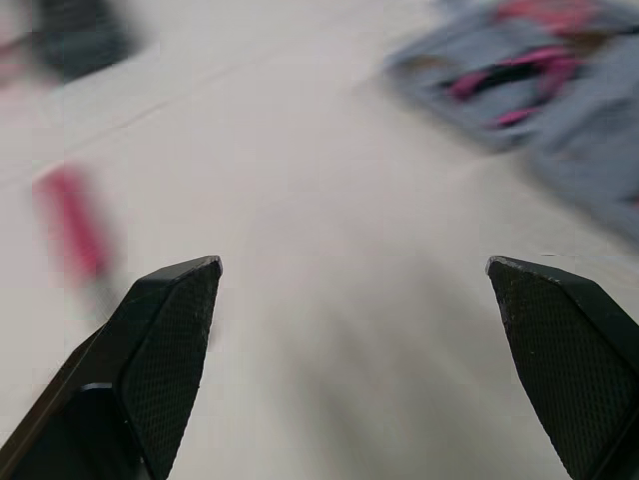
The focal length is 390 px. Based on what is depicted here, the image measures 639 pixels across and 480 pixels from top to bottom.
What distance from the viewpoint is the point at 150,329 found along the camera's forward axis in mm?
63

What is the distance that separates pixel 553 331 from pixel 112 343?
0.256 ft

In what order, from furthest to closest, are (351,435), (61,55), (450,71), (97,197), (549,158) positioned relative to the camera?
(61,55), (450,71), (97,197), (549,158), (351,435)

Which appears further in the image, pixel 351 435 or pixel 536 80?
pixel 536 80

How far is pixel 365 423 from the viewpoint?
0.534ft

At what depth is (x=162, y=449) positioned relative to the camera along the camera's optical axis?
66 mm

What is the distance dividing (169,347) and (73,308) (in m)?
0.18

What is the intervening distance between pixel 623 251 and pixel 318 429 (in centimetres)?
18.0

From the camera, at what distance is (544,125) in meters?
0.25

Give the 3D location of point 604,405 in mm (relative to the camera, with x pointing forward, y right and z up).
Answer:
(61, 45, -26)

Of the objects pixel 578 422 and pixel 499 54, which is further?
pixel 499 54

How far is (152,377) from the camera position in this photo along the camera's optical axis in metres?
0.06

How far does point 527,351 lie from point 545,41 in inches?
12.20

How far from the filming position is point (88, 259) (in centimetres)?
23.2

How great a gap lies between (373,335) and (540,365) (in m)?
0.11

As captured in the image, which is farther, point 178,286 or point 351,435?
point 351,435

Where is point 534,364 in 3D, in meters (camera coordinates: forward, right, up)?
(0.080, 0.044, -0.026)

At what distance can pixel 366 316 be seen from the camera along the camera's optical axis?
0.641ft

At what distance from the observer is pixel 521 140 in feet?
0.80

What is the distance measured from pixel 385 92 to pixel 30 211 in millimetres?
261

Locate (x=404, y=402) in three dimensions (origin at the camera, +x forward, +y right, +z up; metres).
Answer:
(0.161, 0.035, -0.067)

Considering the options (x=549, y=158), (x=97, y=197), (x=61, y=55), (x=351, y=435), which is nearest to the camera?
(x=351, y=435)

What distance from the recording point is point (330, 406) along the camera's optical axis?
0.561ft
